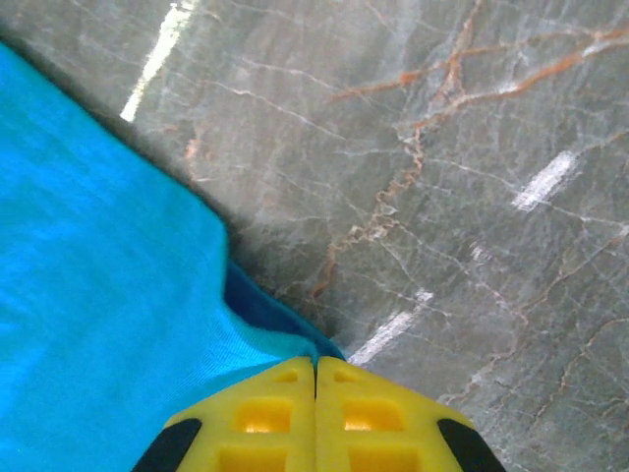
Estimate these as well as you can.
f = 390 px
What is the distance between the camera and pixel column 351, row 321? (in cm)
11.3 cm

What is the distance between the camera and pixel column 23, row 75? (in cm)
10.1 cm

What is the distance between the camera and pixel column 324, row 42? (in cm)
9.0 cm

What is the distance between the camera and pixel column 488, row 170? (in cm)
9.3 cm

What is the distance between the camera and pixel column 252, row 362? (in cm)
10.7 cm

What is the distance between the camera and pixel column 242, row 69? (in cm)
9.5 cm

